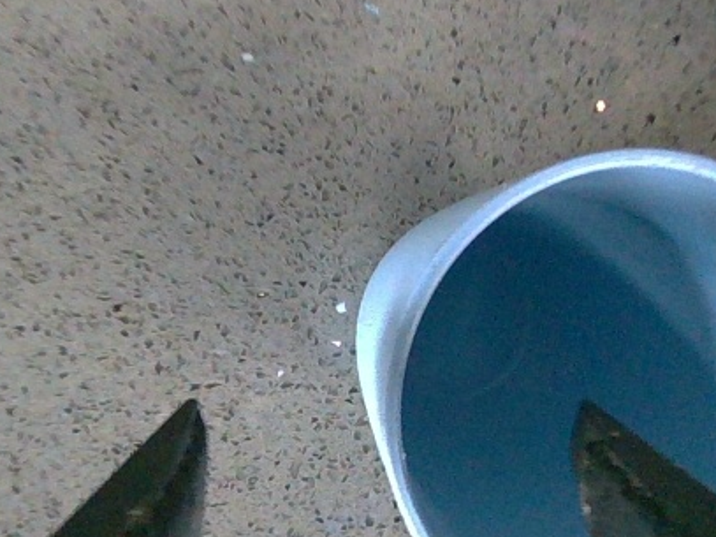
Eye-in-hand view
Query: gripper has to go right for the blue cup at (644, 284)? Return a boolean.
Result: true
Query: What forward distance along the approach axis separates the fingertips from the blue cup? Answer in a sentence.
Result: That'd be 2.0 inches.
